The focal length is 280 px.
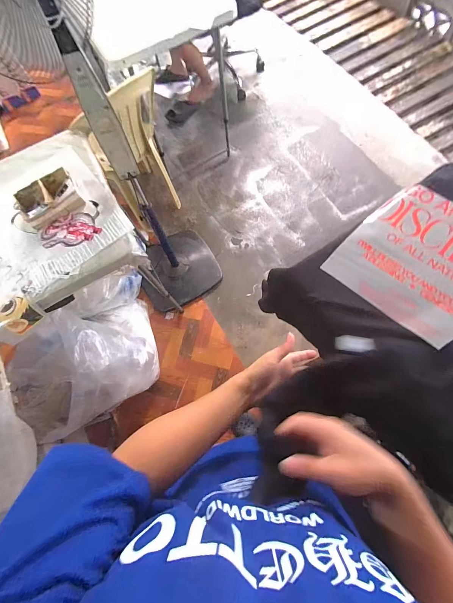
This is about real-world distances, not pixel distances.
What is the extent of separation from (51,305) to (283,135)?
1.933 meters

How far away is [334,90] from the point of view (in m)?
2.174

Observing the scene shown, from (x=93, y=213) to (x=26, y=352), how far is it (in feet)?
2.363

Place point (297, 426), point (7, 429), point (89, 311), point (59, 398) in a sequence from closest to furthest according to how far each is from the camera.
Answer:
point (297, 426), point (7, 429), point (59, 398), point (89, 311)

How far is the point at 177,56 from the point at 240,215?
151.3cm

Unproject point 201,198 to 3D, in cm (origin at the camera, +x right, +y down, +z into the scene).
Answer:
(-16.8, -69.6, 188.0)

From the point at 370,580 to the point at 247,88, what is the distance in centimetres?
288.5

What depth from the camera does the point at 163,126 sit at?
2.164 m

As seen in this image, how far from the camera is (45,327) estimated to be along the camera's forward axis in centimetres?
119.9

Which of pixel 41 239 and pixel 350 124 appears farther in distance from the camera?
pixel 350 124

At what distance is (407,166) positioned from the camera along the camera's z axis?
1.895m

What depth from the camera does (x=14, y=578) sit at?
0.680ft

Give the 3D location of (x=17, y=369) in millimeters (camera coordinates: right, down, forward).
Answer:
(-856, 276, 1136)

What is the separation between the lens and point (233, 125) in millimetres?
2117

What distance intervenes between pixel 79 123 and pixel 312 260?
100.9 cm

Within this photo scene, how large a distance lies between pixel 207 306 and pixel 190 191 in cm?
86.8

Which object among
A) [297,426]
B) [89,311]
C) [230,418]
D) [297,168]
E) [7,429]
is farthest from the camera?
[297,168]

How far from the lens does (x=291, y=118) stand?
206.7 centimetres

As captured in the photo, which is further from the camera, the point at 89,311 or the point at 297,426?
the point at 89,311

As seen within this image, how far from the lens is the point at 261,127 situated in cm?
207.1

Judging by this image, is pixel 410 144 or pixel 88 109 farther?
pixel 410 144

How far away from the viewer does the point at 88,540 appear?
249 millimetres

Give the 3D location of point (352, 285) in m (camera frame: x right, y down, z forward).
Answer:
(0.294, -0.039, 0.650)
